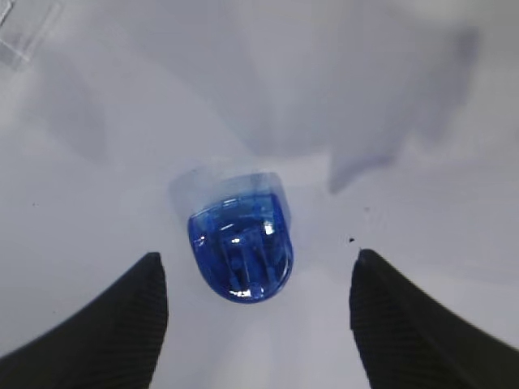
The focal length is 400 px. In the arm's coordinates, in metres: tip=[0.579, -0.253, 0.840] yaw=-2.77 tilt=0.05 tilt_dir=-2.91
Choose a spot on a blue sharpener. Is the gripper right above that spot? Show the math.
Blue sharpener: pixel (242, 250)
Spot straight below the gripper: (251, 213)
Gap right in the image ≈ -0.005 m
Gap up in the image ≈ -0.014 m
Image right, in the arm's axes = (cos(yaw), sin(yaw)) = (cos(-2.77), sin(-2.77)) = (-0.932, -0.363)
Image up, in the arm's axes = (-sin(yaw), cos(yaw)) = (0.363, -0.932)
Move = gap right × image right + gap up × image up = -0.005 × (-0.932, -0.363) + (-0.014) × (0.363, -0.932) = (0.000, 0.015) m
Target = tip + move = (0.579, -0.253) + (0.000, 0.015) = (0.579, -0.238) m
Distance to move = √(0.000² + 0.015²) = 0.015 m
Lined up (within 0.02 m)? 0.015 < 0.02, so yes
